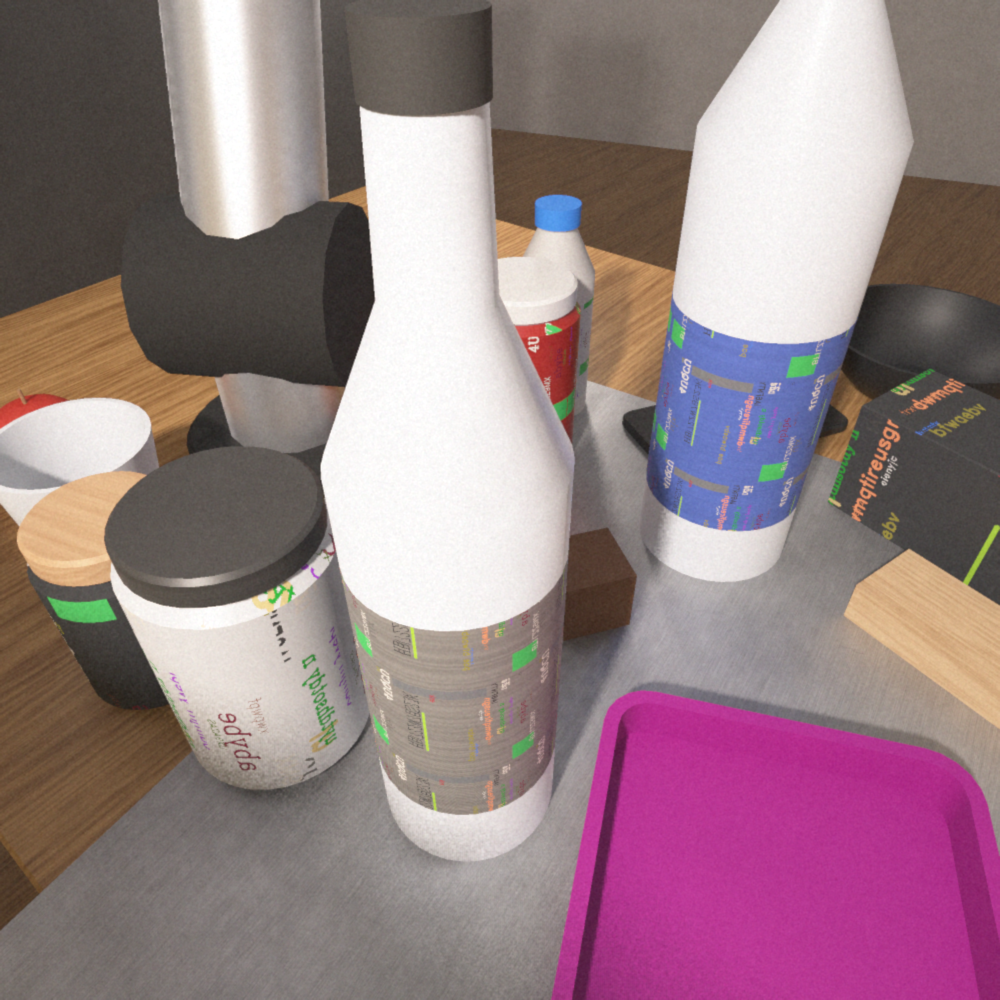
range to the bottle at x=447, y=455	19.4 centimeters.
depth at the point at x=785, y=366	35.0 centimeters.
the block at x=597, y=585 z-depth	39.0 centimeters.
far object the bowl at x=923, y=339 vs the jar at x=242, y=612	The bowl.
the point at x=103, y=573 z distance from camera	31.9 centimeters.
Euclidean distance the block at x=597, y=585 to the bottle at x=447, y=455	21.3 centimeters.
nearest to cam (the point at x=559, y=915|the point at x=888, y=454)	The point at x=559, y=915.
the point at x=947, y=426 depth from viewpoint	42.8 centimeters.
